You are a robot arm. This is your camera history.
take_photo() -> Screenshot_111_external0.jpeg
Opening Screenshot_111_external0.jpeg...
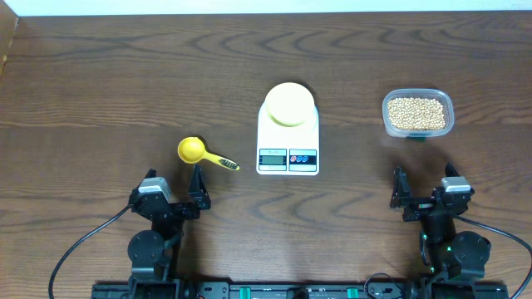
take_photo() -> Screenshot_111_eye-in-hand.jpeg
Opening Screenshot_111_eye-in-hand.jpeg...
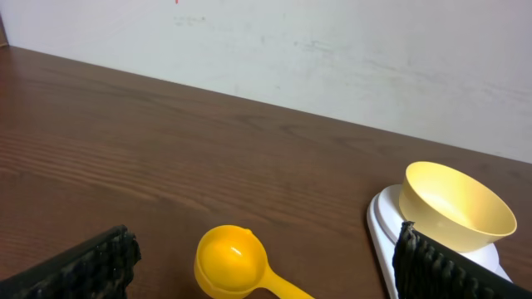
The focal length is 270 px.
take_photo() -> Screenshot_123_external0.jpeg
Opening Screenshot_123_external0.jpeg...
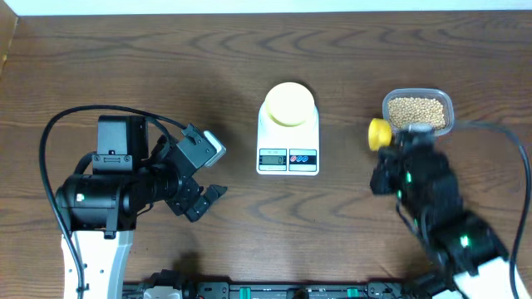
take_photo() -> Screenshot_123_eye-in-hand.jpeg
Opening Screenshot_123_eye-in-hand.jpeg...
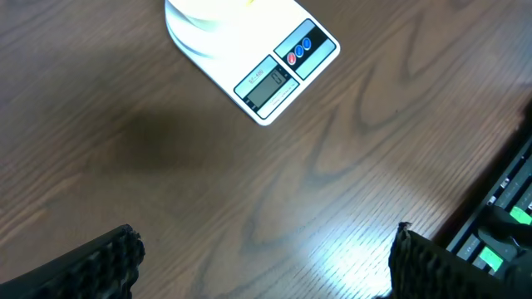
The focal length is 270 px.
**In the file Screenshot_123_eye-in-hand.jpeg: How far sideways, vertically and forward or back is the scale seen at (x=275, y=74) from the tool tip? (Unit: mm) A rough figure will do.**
right by 8, then up by 6, then forward by 278

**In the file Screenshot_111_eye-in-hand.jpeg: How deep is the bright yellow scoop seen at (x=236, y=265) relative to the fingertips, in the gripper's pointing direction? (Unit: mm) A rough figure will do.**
103

